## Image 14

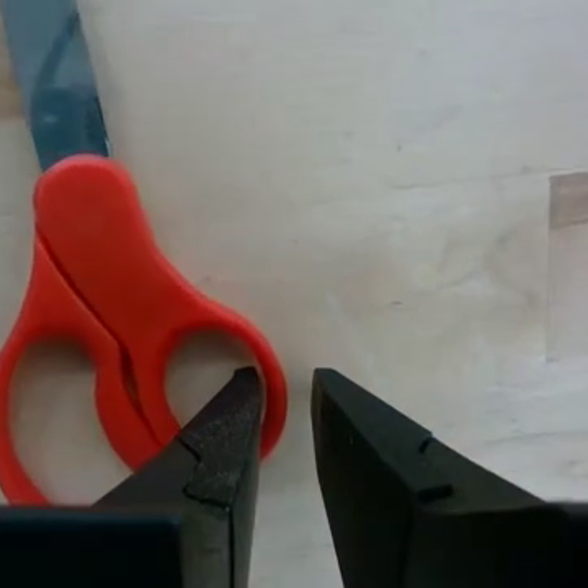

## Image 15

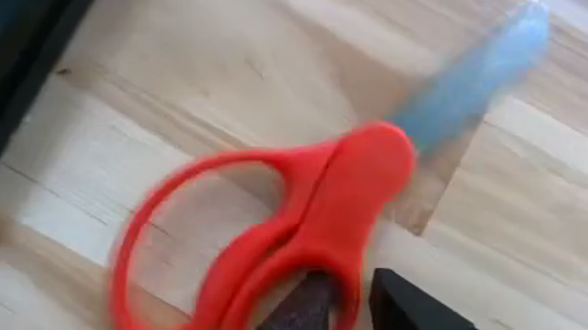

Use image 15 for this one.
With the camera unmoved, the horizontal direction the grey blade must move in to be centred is left.
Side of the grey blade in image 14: left.
